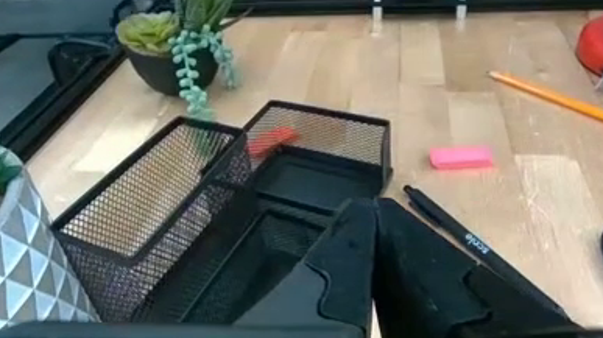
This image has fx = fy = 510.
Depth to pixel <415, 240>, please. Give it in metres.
0.082
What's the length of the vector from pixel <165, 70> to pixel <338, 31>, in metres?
0.234
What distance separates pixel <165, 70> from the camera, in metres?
0.497
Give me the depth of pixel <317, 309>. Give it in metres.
0.062
